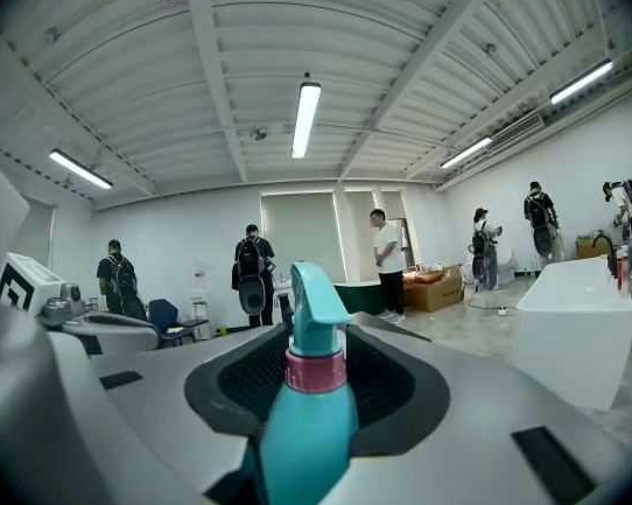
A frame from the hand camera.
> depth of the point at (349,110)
6.2 ft.
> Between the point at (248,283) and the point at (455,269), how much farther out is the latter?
1.6 ft.
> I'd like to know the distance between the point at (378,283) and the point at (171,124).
13.0 ft.
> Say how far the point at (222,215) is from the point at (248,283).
6.0 ft.
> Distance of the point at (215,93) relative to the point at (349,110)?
5.4 ft.
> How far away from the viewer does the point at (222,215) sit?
10.3 ft.
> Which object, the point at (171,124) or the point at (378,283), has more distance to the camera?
The point at (378,283).
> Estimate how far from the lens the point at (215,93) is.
3.8 ft.
